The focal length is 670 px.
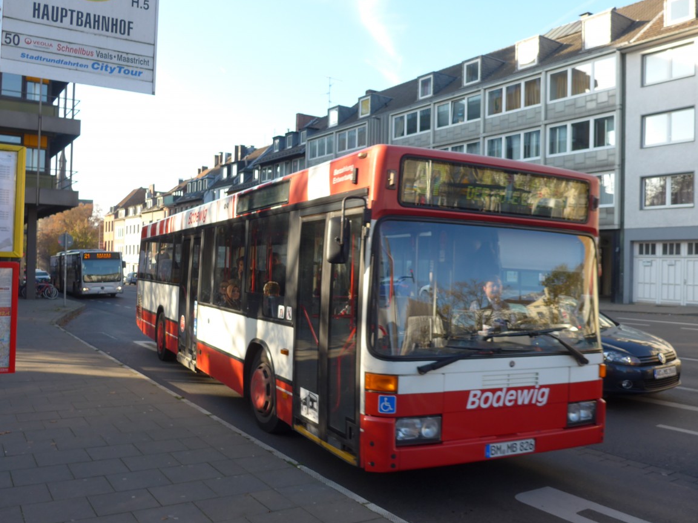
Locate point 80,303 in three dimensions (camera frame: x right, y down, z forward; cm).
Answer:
(-1320, 205, 3303)

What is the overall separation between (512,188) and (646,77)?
102 feet

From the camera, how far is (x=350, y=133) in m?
53.9

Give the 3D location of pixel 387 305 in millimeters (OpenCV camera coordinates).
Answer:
(285, 326, 5054)

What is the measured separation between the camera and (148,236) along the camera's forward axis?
14.8 m

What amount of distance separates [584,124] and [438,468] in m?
32.6

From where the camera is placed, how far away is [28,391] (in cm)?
912

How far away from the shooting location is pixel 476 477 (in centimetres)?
598

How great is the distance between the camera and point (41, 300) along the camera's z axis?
111 feet

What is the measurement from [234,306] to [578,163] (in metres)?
30.9

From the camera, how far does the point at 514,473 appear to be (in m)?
6.12

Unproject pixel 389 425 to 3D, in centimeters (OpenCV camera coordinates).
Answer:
(29, 119, 490)

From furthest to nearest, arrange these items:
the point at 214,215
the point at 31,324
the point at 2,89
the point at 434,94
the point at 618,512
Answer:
the point at 434,94, the point at 2,89, the point at 31,324, the point at 214,215, the point at 618,512

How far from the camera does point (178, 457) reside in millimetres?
6047

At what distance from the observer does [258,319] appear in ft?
24.5

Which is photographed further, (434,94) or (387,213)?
(434,94)

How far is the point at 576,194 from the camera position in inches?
237

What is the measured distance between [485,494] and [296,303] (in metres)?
2.39

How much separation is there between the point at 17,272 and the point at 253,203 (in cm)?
299

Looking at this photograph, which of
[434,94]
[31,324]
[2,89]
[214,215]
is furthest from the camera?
[434,94]

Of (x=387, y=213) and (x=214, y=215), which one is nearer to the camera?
(x=387, y=213)

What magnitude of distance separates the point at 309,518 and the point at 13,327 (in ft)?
9.46

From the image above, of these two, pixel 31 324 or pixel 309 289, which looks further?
pixel 31 324
